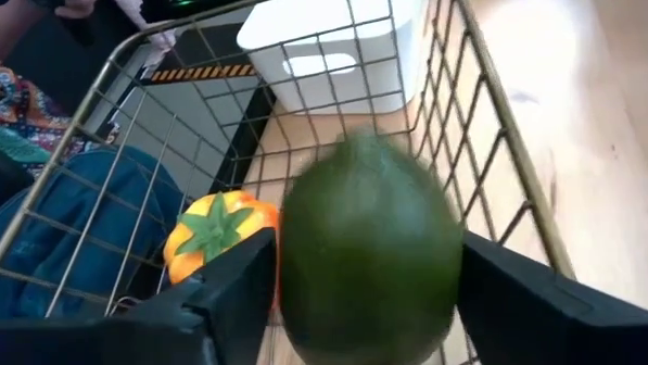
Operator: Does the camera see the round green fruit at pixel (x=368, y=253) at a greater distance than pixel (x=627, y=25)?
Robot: No.
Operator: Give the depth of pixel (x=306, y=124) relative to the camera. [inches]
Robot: 12.8in.
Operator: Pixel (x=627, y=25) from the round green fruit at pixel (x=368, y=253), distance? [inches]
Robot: My estimate is 13.4in.
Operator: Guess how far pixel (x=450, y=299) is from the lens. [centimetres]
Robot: About 8.6cm from the camera.
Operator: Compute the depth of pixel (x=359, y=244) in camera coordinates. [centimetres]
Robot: It's 7.7cm away.
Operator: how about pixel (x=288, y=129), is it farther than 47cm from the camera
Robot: No.
